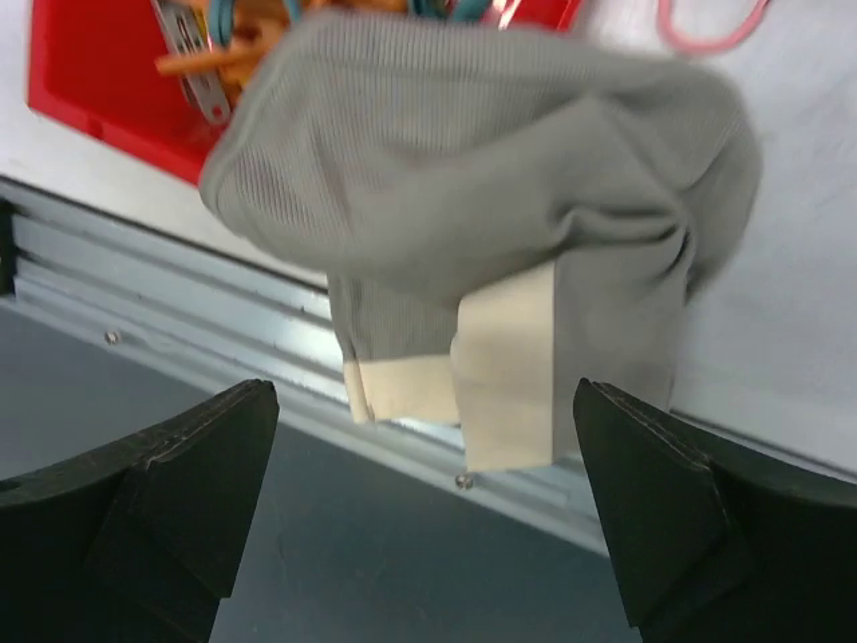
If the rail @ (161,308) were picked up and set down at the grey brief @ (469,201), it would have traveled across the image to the right.
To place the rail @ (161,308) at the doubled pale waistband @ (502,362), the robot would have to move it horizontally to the right in the image.
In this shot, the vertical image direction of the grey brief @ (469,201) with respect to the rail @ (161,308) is up.
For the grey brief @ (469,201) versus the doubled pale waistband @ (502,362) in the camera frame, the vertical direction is up.
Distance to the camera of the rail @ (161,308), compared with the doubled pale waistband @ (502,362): farther.
